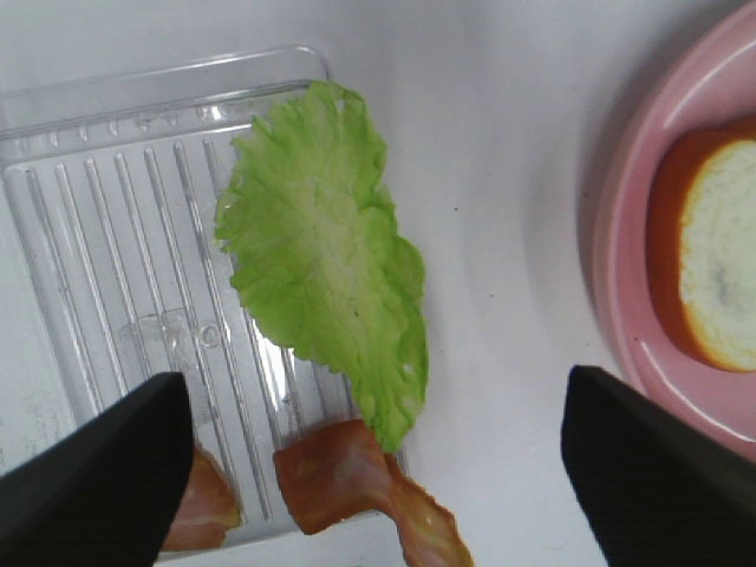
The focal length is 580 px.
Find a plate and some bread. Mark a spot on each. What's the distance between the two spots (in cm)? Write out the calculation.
Plate: pixel (706, 89), depth ≈ 22.6 cm
Bread: pixel (702, 201), depth ≈ 21.7 cm
Gap across the image ≈ 4.5 cm
Depth gap = 22.6 - 21.7 = 0.9 cm
Total distance = √(gap across the image² + depth gap²) = √(4.5² + 0.9²) = 4.6 cm
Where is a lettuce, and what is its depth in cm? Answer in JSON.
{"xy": [326, 277], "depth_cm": 20.5}
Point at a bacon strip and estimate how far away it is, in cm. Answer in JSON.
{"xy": [337, 475], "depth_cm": 24.3}
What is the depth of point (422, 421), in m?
0.249
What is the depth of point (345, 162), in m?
0.175
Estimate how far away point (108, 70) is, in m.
0.216
